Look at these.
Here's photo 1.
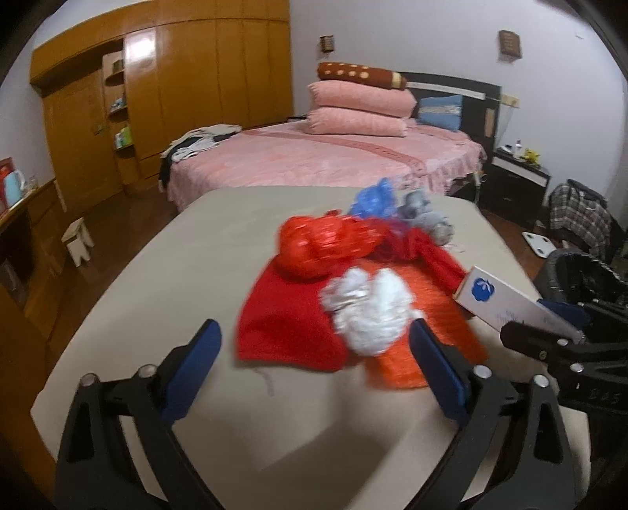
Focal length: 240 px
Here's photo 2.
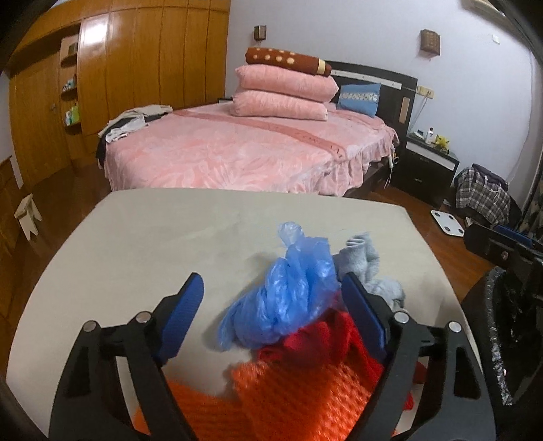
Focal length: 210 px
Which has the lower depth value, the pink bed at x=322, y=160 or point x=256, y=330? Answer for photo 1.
point x=256, y=330
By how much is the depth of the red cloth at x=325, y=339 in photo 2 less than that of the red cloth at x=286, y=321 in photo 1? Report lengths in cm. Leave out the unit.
3.3
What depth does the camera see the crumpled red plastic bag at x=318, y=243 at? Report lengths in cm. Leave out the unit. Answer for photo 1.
15.3
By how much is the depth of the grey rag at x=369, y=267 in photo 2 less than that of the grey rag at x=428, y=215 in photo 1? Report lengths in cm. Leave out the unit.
9.6
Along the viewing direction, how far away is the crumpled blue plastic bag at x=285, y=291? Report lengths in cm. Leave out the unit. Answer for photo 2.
10.9
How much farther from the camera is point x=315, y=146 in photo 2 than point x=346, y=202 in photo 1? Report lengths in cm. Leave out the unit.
35.9
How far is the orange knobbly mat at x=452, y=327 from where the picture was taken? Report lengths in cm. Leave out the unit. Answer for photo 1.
17.4
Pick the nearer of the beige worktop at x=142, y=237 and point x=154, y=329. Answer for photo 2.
point x=154, y=329
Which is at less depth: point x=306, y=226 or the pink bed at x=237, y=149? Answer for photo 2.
point x=306, y=226
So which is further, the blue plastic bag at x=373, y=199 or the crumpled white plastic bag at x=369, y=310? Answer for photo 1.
blue plastic bag
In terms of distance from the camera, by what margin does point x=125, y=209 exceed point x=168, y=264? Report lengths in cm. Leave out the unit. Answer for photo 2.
7.3
